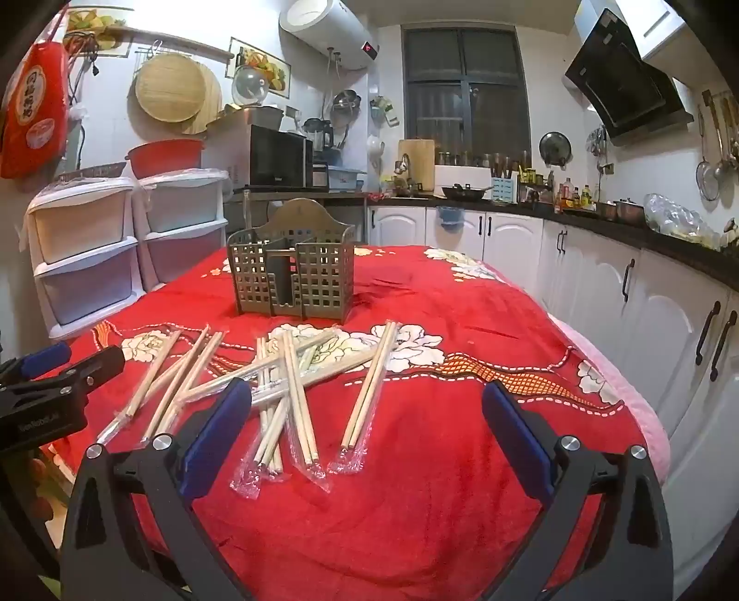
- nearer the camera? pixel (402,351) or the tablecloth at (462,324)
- Pixel (402,351), it seems.
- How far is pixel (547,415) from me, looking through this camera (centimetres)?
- Pixel (547,415) sits about 19 centimetres away.
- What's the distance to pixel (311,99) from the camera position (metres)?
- Close to 1.68 metres.
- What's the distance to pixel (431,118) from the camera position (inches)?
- The depth is 86 inches.
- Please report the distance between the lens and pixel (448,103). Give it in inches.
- 81 inches, roughly.
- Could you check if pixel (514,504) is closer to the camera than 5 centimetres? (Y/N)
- N.
